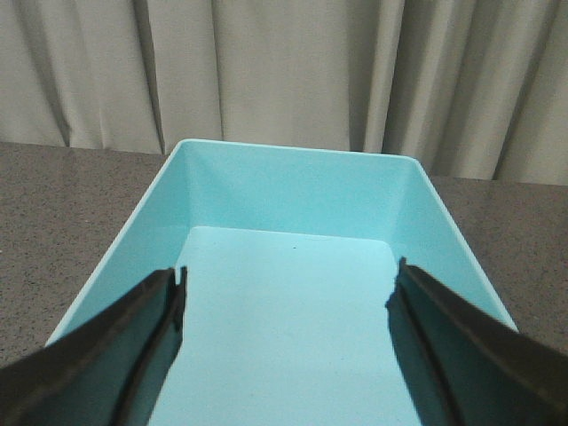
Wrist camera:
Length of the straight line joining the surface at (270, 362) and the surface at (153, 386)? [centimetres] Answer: 24.8
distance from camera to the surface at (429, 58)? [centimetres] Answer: 56.6
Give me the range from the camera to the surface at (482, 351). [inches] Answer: 2.8
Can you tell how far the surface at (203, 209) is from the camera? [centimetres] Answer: 46.7
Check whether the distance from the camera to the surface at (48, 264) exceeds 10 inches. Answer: yes
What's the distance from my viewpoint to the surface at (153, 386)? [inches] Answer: 3.7
